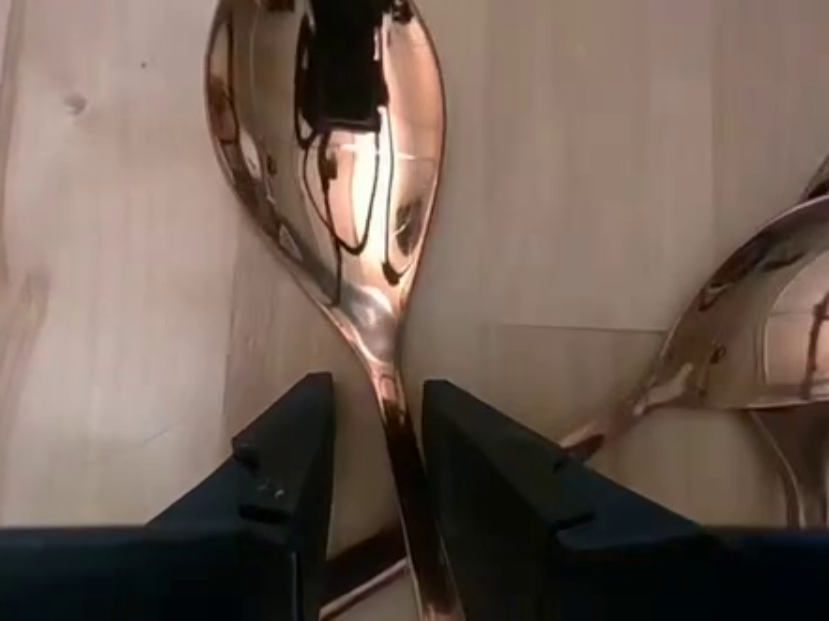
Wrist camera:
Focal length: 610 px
(1) To grab the fork @ column 798, row 456, do I steer left or right? Tell me briefly.
Solution: Right, I think.
(2) Does the direction the gripper faces take it within 2.3 centimeters of the copper spoon @ column 331, row 134? True or false?
Solution: False.
(3) Ignoring left-right and up-down, how far ahead of the fingers along the tool axis is the copper spoon @ column 331, row 134? Use cm. Tell me briefly.
Solution: Still 1.1 centimeters.
